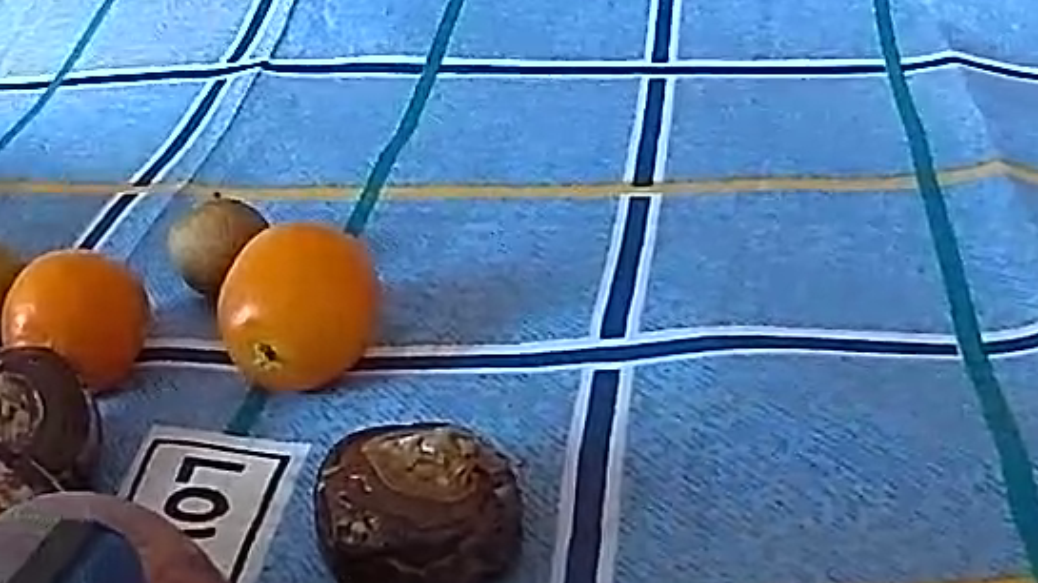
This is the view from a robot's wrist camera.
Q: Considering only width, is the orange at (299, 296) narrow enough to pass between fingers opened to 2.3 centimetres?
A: nope
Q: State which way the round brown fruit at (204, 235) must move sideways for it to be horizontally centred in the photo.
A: right
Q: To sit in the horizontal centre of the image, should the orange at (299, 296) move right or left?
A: right
